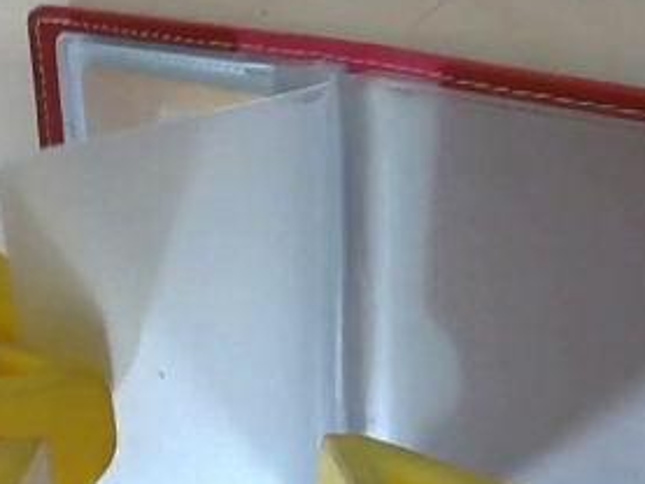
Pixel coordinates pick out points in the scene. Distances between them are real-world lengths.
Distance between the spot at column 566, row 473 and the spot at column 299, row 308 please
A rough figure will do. Approximately 2 in.
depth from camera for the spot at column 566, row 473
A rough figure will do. Approximately 6 in.
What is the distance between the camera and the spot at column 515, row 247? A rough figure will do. Approximately 6 in.
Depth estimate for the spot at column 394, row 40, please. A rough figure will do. Approximately 6 in.
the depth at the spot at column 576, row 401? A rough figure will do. Approximately 6 in.
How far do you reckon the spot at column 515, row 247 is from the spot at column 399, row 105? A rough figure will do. Approximately 1 in.
